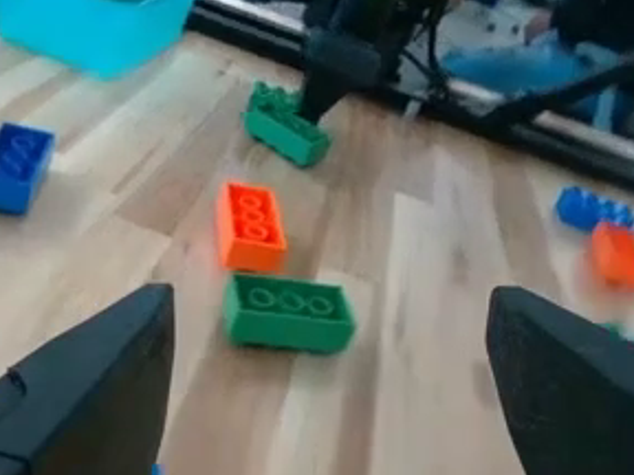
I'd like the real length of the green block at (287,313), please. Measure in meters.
0.068 m
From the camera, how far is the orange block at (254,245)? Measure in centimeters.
40.2 cm
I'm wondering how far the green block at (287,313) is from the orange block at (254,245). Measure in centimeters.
5.4 cm
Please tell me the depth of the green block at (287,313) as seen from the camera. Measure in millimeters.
361 mm
